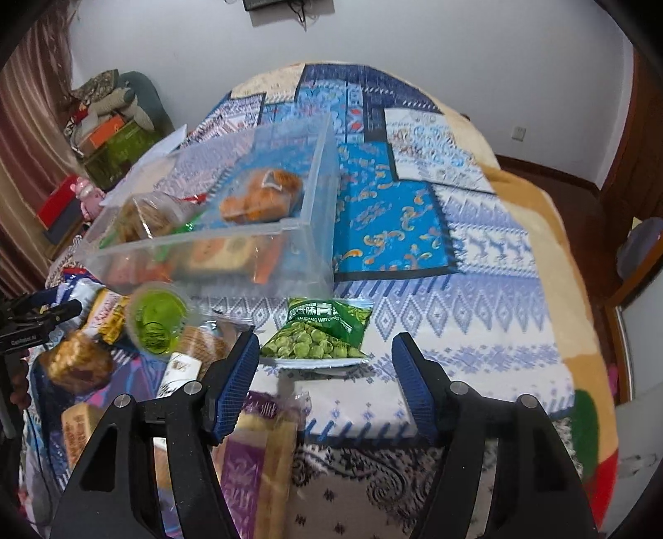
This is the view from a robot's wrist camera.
Q: Which has the larger depth value, the green jelly cup or the surface at (474,385)?
A: The green jelly cup sits farther back.
Q: Less than 0.6 m between the lens and the surface at (498,137)? Return a boolean.
A: False
